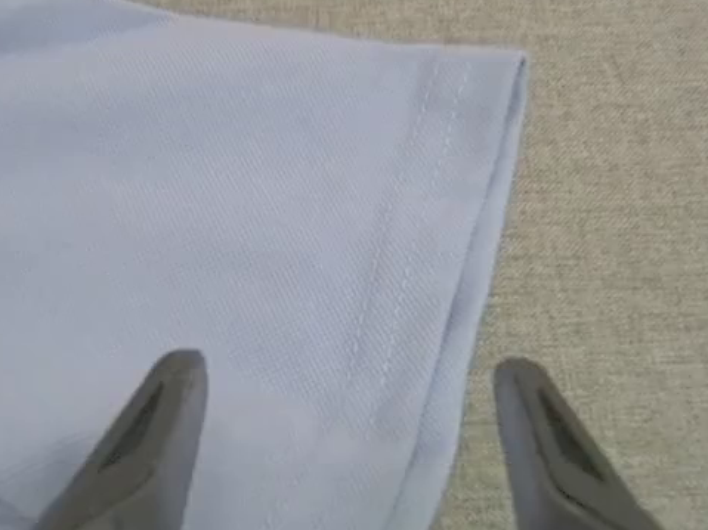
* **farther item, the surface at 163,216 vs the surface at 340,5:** the surface at 340,5
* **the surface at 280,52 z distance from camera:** 16 cm
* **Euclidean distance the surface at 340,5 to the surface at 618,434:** 12 cm
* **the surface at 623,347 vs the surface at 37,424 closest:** the surface at 37,424
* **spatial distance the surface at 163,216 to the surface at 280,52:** 5 cm
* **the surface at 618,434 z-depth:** 14 cm
